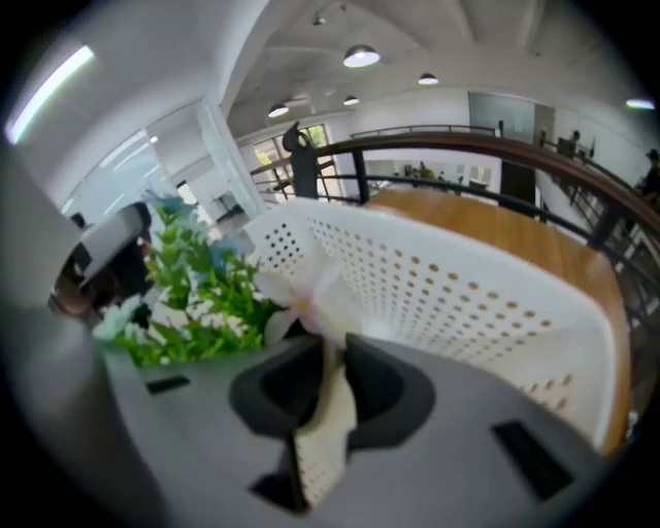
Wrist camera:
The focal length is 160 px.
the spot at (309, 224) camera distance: 231 millimeters
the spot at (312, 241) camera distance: 252 millimeters
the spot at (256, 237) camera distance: 203 millimeters
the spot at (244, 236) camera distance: 200 millimeters
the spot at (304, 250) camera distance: 249 millimeters
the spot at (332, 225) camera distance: 183 millimeters
